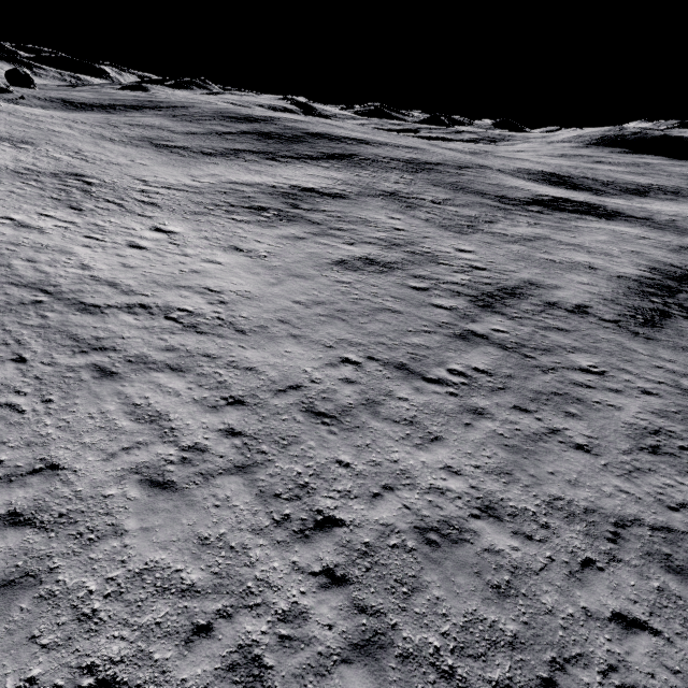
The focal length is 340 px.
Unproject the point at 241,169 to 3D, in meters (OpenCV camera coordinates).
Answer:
(-11.73, -19.96, 39.31)

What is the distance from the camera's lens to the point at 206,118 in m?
68.2

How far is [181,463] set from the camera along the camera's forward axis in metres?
7.79

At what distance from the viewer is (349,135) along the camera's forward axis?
2648 inches

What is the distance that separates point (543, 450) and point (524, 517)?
265 cm

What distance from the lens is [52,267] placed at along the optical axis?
13.8 meters

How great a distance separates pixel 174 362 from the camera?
10562mm

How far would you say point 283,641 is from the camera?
562 cm

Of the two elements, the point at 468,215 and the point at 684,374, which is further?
the point at 468,215

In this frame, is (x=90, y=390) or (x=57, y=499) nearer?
(x=57, y=499)

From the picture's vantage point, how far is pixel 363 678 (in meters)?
5.45

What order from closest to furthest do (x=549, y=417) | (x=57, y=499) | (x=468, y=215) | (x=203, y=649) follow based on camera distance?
1. (x=203, y=649)
2. (x=57, y=499)
3. (x=549, y=417)
4. (x=468, y=215)

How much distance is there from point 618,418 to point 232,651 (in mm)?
13104

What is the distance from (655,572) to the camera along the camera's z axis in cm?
769

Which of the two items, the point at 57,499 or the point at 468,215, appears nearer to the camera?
the point at 57,499

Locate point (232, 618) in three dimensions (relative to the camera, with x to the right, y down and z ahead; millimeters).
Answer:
(-1848, 4563, 5715)

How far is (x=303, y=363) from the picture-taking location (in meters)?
11.7

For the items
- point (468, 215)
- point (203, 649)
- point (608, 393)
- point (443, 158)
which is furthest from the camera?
point (443, 158)

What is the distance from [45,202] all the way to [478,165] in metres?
63.5

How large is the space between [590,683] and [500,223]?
32685 millimetres

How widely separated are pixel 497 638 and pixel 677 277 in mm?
29690

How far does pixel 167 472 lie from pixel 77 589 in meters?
2.33

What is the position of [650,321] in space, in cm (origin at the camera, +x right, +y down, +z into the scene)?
(1652, -119, 1852)
